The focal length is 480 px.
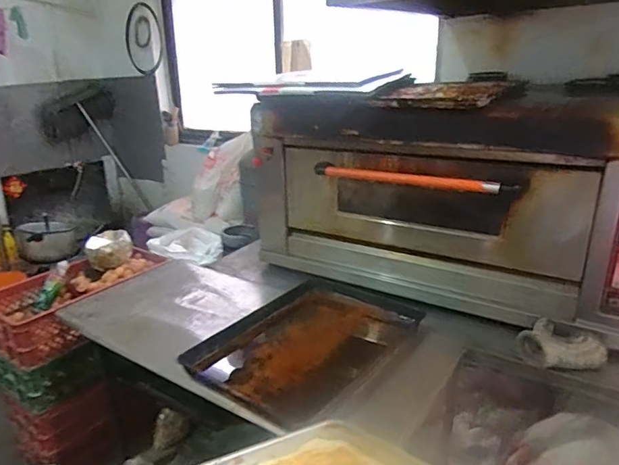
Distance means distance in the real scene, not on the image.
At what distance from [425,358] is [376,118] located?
701 mm

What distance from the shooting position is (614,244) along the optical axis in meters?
1.257

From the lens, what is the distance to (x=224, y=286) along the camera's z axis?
1671mm

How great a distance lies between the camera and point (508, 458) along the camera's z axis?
1559 mm

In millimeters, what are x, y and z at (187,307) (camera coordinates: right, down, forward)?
(-395, 244, 1514)

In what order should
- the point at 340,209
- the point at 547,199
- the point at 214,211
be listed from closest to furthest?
the point at 547,199 → the point at 340,209 → the point at 214,211

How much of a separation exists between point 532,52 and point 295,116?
3.705ft

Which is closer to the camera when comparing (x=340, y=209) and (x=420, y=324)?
(x=420, y=324)

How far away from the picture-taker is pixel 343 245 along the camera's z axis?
1813 mm

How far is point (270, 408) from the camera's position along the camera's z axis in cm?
107.5

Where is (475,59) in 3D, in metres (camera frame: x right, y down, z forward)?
(0.714, -0.748, 2.132)

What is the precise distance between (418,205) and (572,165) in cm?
44.4

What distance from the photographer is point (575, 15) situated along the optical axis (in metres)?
1.939

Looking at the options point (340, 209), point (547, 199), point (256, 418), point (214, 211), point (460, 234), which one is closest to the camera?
point (256, 418)

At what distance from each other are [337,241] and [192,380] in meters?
0.852

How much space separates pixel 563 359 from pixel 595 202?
40.1 centimetres

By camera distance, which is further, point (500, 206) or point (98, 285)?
point (98, 285)

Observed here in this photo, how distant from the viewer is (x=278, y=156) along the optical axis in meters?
1.728

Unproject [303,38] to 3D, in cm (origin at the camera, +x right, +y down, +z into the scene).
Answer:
(-3.8, -108.7, 266.9)

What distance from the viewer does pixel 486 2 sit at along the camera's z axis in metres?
1.966

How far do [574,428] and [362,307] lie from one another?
71.5 cm

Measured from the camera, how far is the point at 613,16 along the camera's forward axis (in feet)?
6.239

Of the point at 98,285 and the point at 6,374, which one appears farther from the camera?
the point at 98,285
